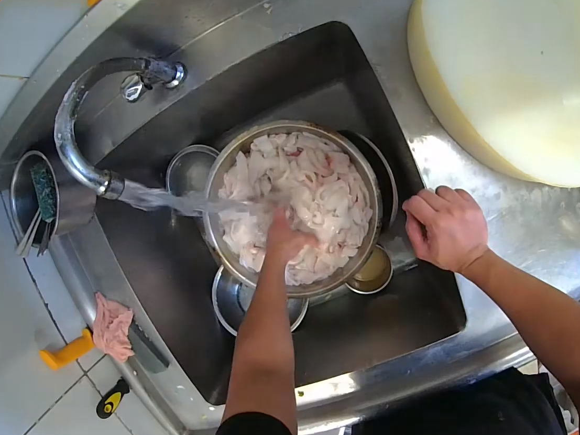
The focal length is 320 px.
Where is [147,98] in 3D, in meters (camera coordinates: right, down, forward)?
(-0.221, -0.189, 0.440)

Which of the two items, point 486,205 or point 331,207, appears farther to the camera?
point 331,207

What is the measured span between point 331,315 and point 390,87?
53.7 centimetres

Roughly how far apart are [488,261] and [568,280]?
0.22 metres

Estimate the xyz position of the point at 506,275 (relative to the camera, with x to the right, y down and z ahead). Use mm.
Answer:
(252, 61, 309)

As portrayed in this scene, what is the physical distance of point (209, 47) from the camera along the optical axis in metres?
0.42

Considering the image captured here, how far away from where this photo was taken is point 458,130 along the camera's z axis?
34.7 cm

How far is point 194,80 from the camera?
43.6cm

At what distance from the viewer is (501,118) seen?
302 mm

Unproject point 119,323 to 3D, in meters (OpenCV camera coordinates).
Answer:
(-0.320, 0.184, 0.511)

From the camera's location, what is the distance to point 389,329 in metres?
0.59

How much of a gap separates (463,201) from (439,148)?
0.08m

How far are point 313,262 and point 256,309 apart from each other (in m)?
0.22

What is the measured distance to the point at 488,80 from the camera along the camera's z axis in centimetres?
29.8

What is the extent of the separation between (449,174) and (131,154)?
65.5 cm

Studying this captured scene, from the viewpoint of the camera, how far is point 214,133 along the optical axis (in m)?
0.74

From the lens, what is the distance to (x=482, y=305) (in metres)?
0.43

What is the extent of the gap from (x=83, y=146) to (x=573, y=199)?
0.81 metres

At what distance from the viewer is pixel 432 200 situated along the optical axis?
15.15 inches

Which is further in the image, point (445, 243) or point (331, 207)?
point (331, 207)
